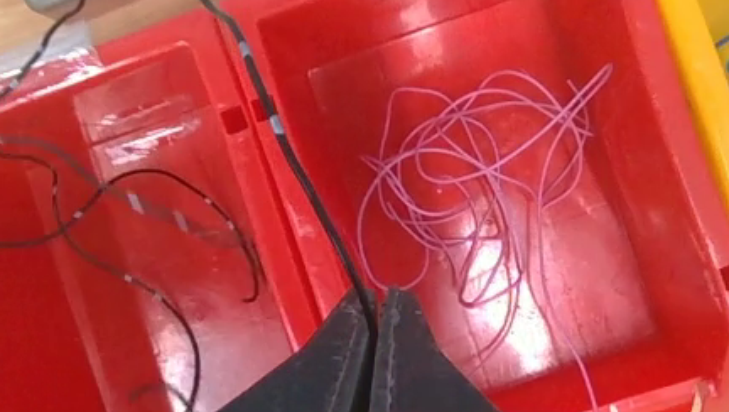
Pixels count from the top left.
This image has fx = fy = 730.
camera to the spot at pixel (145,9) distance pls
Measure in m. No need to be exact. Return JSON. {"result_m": 0.30}
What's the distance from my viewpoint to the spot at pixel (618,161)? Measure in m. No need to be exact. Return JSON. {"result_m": 0.25}
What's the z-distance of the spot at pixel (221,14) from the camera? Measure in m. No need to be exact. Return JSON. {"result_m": 0.21}
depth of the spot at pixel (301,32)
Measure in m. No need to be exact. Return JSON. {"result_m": 0.24}
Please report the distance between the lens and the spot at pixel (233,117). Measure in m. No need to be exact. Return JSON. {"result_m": 0.21}
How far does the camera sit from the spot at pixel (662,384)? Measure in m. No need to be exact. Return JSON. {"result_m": 0.23}
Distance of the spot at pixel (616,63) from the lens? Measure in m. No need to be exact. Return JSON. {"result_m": 0.22}
